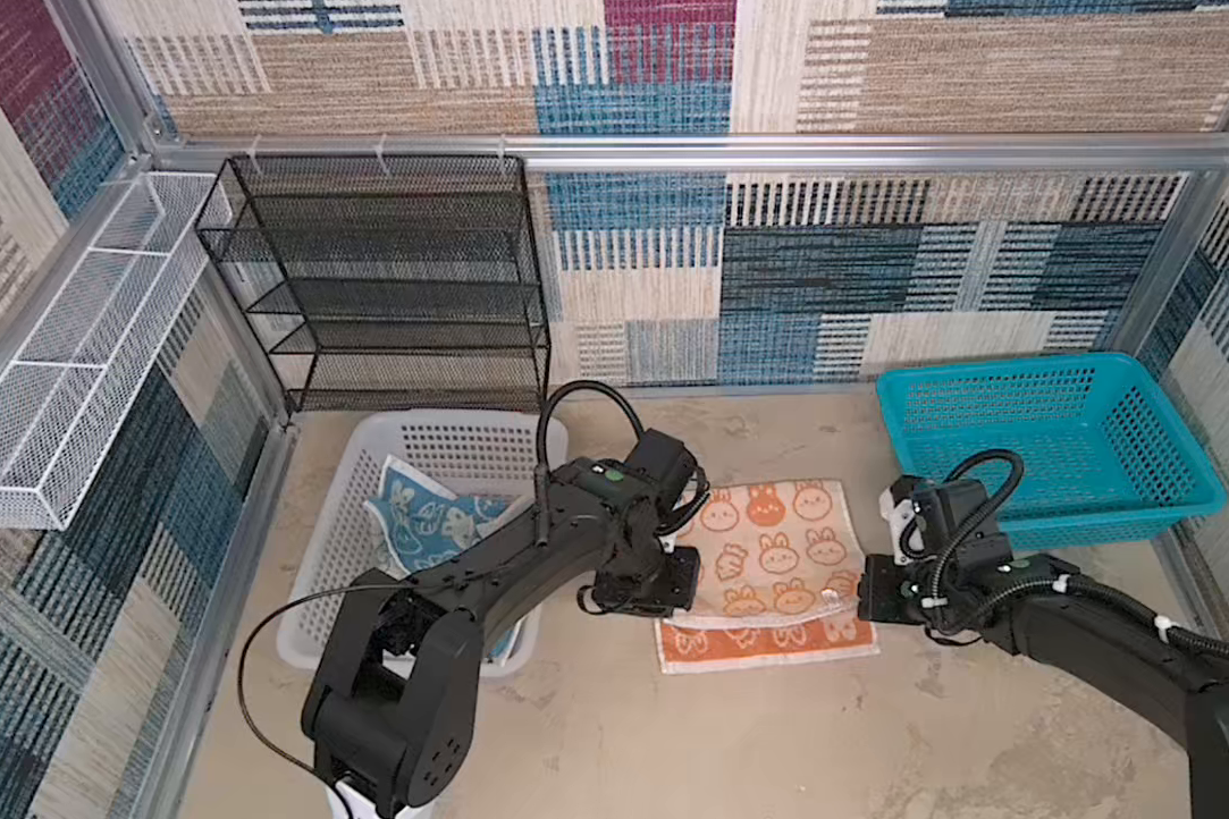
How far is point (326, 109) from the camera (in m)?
0.93
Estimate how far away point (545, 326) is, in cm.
113.1
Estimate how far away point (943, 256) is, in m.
1.11
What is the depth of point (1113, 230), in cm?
107.9
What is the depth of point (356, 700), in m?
0.53
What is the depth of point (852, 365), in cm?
125.1
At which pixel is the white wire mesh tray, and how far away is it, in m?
(145, 250), 0.904 m
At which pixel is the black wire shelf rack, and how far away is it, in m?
(377, 281), 1.123 m
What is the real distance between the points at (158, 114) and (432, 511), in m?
0.53
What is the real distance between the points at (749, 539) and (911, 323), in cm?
39.8
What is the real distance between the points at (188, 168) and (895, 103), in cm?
77.8
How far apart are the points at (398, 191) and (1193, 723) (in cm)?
93.3
